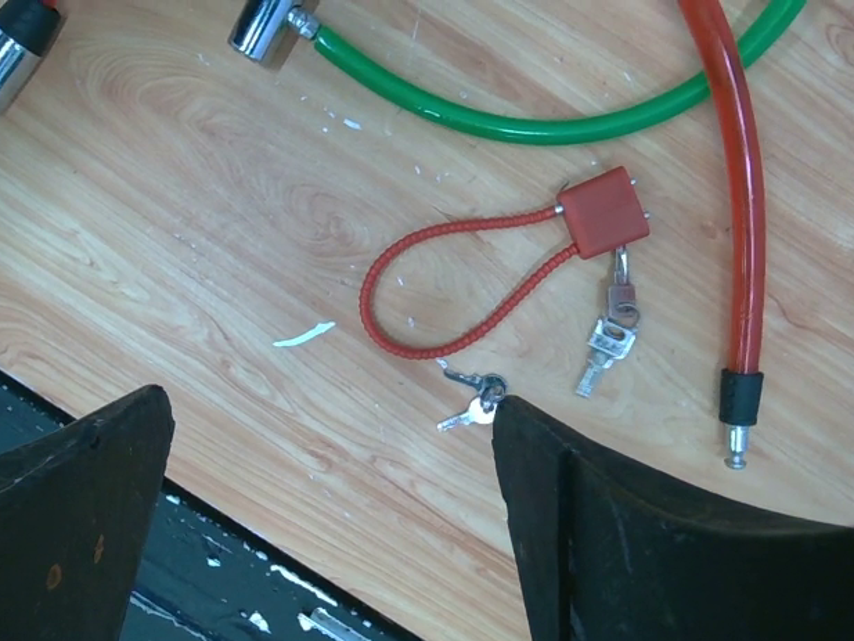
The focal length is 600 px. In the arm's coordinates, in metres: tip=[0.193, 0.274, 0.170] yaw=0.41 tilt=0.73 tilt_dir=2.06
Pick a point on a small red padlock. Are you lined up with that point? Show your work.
Small red padlock: at (604, 211)
Going straight down, the gripper lands at: (367, 320)
Offset right in the picture: about 0.107 m
Offset up in the picture: about 0.051 m
Picture right, in the arm's axes = (cos(yaw), sin(yaw)) = (cos(0.41), sin(0.41)) = (0.917, 0.399)
Picture up, in the arm's axes = (-sin(yaw), cos(yaw)) = (-0.399, 0.917)
Move = offset right * picture right + offset up * picture up = 0.107 * (0.917, 0.399) + 0.051 * (-0.399, 0.917) = (0.078, 0.089) m
New position = tip + move = (0.193, 0.274) + (0.078, 0.089) = (0.271, 0.363) m
Distance to move = sqrt(0.078^2 + 0.089^2) = 0.118 m
Lined up (within 0.02 m)? 0.118 >= 0.02, so no
